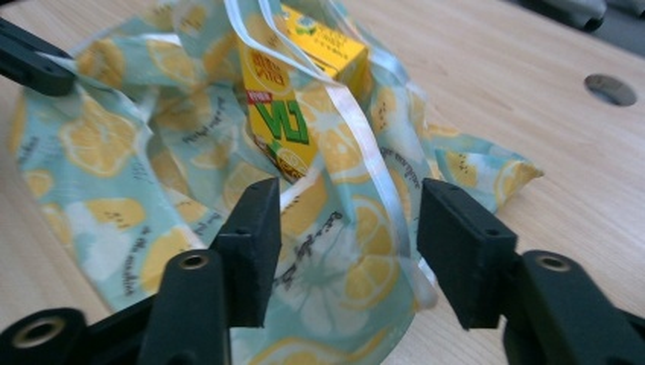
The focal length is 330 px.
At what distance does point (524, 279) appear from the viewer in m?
0.064

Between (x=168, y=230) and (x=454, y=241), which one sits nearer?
(x=454, y=241)

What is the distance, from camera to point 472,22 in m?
0.397

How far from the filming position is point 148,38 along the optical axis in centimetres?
21.0

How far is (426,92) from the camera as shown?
0.321 metres

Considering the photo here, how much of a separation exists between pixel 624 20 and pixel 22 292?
2.176m

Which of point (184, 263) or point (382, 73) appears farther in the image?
point (382, 73)

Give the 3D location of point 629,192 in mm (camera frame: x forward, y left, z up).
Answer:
(266, -249, -8)

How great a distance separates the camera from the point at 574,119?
0.311 meters

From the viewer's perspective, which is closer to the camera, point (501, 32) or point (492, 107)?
point (492, 107)

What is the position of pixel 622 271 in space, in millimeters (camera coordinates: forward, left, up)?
(228, -209, -62)

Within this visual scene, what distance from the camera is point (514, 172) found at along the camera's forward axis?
224 millimetres

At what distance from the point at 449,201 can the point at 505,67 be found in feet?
1.103

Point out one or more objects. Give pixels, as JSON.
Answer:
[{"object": "white strap", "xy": [365, 137]}]

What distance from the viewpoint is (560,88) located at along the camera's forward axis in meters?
0.335

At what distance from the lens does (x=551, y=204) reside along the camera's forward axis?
0.256 m

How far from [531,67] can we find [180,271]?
16.09 inches

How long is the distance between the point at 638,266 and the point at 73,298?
0.372m
